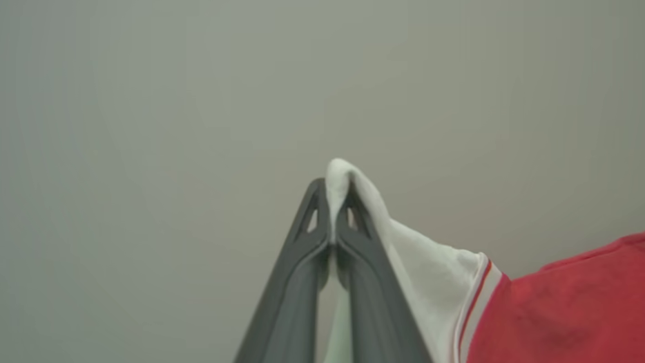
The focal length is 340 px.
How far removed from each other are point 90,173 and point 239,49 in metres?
0.200

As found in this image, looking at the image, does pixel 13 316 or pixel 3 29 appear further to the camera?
pixel 13 316

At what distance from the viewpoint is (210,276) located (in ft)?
1.226

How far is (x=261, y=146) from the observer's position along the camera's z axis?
355 millimetres

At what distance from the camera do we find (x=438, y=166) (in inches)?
14.82

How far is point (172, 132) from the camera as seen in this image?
0.342 m

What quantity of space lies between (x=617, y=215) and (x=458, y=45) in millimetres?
296

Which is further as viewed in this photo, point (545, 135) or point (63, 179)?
point (545, 135)

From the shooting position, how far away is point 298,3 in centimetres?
33.2

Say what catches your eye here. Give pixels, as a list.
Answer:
- garment (609, 323)

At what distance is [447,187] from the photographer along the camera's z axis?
0.380 metres

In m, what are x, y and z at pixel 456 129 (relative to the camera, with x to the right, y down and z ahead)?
(0.150, -0.058, 0.372)

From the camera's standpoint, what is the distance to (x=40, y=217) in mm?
338

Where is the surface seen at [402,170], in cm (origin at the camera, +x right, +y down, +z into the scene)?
(9.0, -1.3, 37.5)

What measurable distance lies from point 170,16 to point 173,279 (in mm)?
276

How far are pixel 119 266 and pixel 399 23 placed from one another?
393mm

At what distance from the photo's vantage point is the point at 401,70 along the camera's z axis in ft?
1.151

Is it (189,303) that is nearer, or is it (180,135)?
(180,135)
